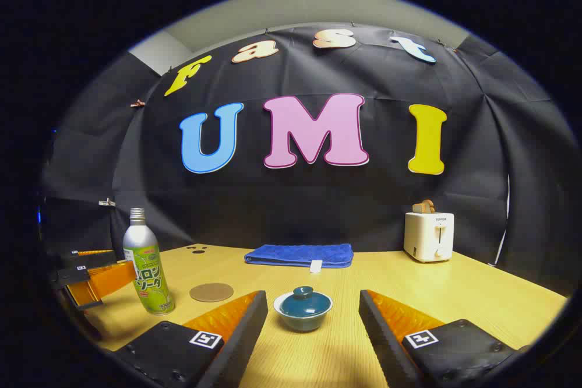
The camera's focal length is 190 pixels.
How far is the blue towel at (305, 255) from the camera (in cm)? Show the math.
Physical size: about 37.7 cm
Edge pixels: (244, 257), (353, 255)
Size in pixels = sqrt((353 - 244)^2 + (257 - 255)^2) = 109 px
Depth = focal length * physical size / size in pixels = 190 * 37.7 / 109 = 65.7 cm
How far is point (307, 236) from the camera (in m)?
0.747
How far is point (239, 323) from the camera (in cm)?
8.7
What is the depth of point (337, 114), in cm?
60.0
